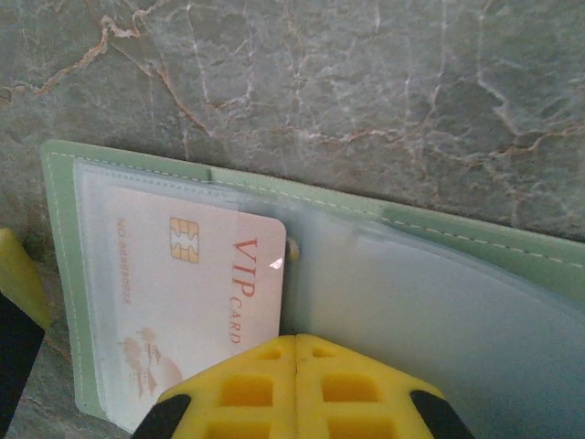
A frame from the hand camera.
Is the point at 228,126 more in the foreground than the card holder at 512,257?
Nope.
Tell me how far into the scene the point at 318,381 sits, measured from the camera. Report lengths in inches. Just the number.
2.7
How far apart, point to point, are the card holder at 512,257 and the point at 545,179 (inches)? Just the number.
0.6
